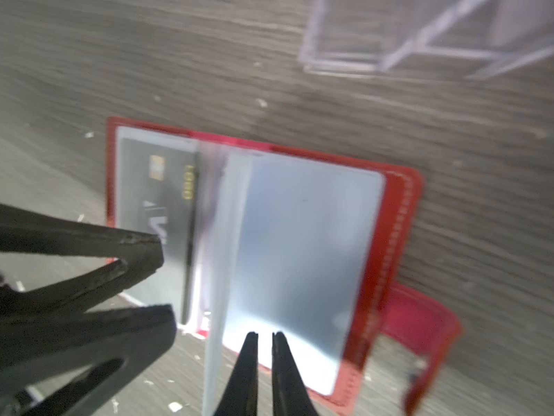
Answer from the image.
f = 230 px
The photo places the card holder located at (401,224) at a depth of 3.5 in.
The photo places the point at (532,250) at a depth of 3.1 in.
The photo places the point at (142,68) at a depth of 4.7 in.
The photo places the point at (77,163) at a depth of 5.9 in.
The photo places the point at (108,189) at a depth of 5.6 in.
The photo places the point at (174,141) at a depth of 4.6 in.
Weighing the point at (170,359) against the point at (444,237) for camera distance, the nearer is the point at (444,237).
